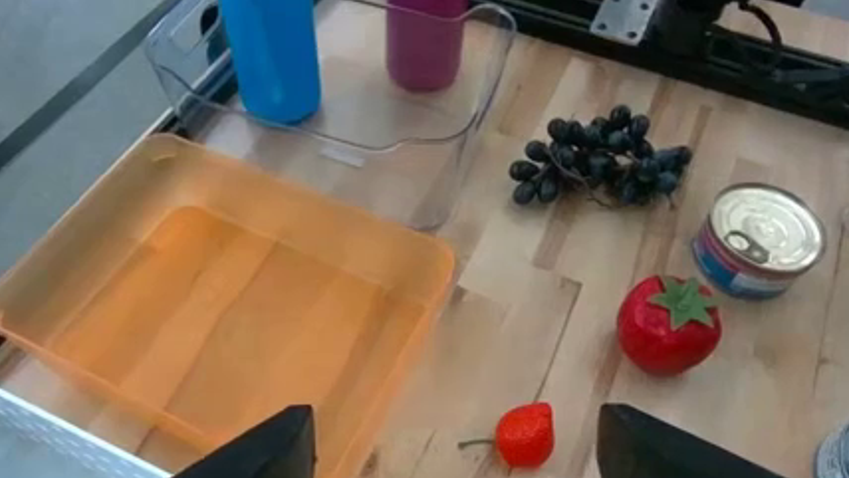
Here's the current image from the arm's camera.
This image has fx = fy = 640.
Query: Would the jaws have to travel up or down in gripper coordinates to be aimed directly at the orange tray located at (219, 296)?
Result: down
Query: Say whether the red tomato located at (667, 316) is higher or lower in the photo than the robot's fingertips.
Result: higher
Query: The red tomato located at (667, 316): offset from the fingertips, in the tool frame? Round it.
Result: right 0.16 m, down 0.09 m and forward 0.29 m
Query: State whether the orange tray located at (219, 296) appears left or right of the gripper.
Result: left
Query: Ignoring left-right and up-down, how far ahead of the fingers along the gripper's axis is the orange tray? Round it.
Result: 0.36 m
